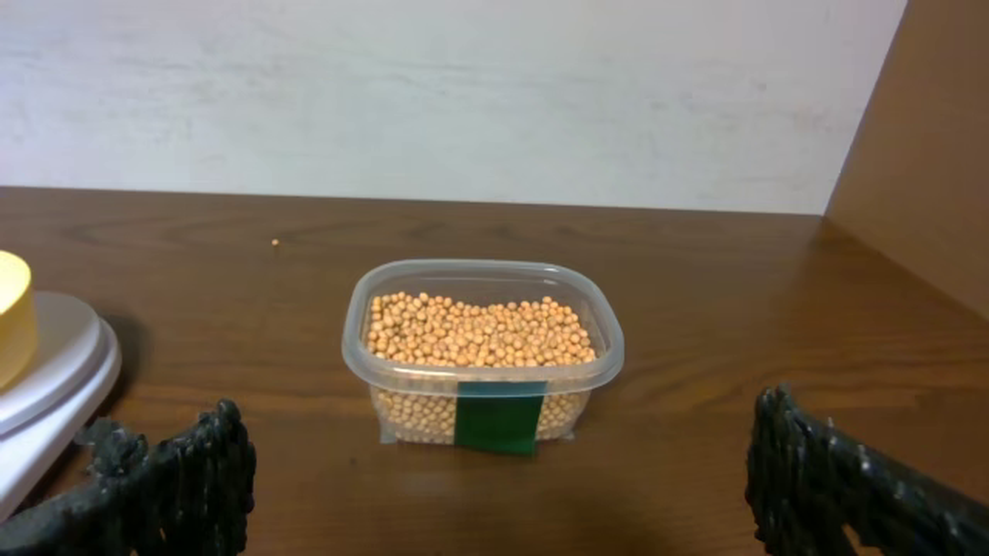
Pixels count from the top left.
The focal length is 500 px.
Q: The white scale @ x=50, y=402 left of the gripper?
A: yes
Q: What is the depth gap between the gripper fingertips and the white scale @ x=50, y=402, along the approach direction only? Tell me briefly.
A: Looks like 13.9cm.
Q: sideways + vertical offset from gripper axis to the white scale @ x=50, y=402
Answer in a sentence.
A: You'd move 23.5cm left and 10.1cm down.
